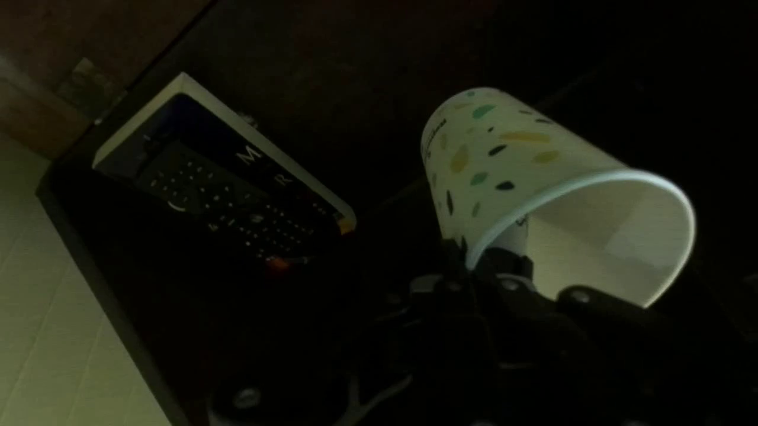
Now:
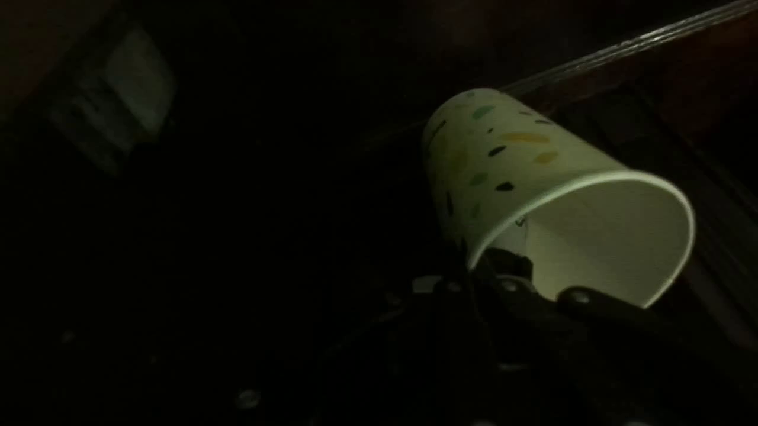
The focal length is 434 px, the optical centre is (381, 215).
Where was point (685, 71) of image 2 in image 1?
out of view
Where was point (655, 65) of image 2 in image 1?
out of view
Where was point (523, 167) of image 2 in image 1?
moved
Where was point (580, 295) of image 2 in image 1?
on the gripper
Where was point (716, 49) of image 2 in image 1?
out of view
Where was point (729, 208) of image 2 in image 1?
out of view
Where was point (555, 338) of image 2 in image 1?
on the gripper
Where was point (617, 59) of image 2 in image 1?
out of view
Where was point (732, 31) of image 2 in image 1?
out of view
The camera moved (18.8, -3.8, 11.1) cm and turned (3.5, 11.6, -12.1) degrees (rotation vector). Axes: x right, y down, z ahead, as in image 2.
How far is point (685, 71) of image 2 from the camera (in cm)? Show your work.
Match in image 1: out of view, so can't triangulate
Estimated depth ≈ 25.4 cm
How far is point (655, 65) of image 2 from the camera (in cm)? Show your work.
Match in image 1: out of view, so can't triangulate
Estimated depth ≈ 24.9 cm
